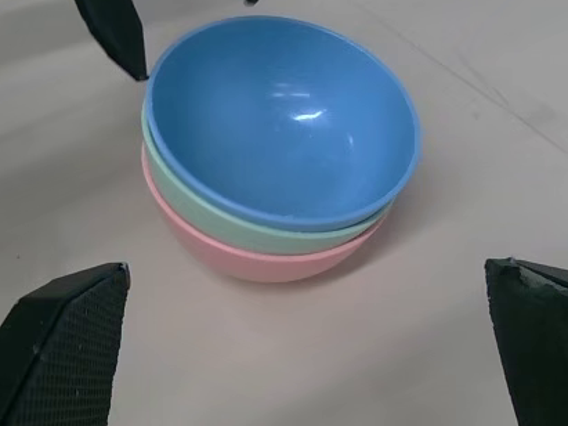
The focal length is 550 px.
Question: Does the spot at (6, 107) or the spot at (282, 244) sit farther from the camera?
Answer: The farther one is the spot at (6, 107).

Question: Which is closer to where the photo was taken from, the salmon-pink bowl at (250, 260) or the spot at (234, 144)?
Answer: the salmon-pink bowl at (250, 260)

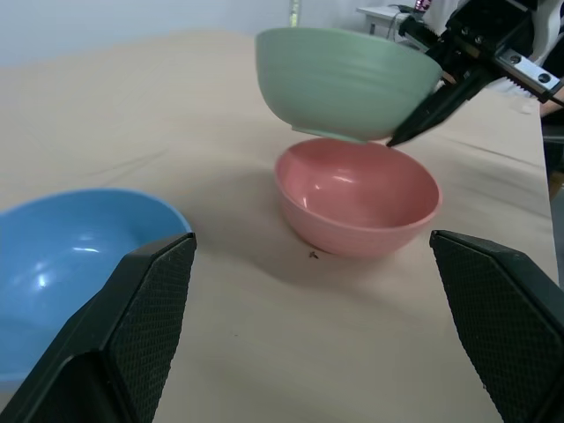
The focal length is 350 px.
Question: Does the spot at (148, 224) or the pink bowl at (360, 197) sit farther from the camera?
Answer: The farther one is the pink bowl at (360, 197).

Question: Which is closer to where the photo was taken from, the spot at (478, 155) or the green bowl at (345, 83)?
Answer: the green bowl at (345, 83)

